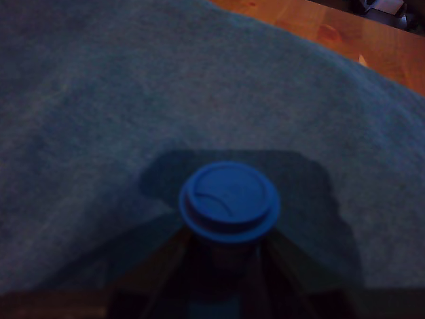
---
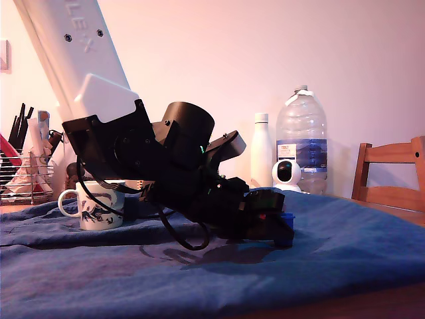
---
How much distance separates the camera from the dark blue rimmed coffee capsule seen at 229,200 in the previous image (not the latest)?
98 mm.
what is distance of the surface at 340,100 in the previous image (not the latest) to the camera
180 mm.
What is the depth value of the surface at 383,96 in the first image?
194 mm.
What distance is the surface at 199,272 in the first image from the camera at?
123 mm.
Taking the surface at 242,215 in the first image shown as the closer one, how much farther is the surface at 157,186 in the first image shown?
48 mm.
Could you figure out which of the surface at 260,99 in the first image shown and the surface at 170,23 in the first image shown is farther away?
The surface at 170,23 in the first image shown.
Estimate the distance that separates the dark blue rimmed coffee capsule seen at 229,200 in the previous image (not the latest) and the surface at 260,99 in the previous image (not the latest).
103 mm.
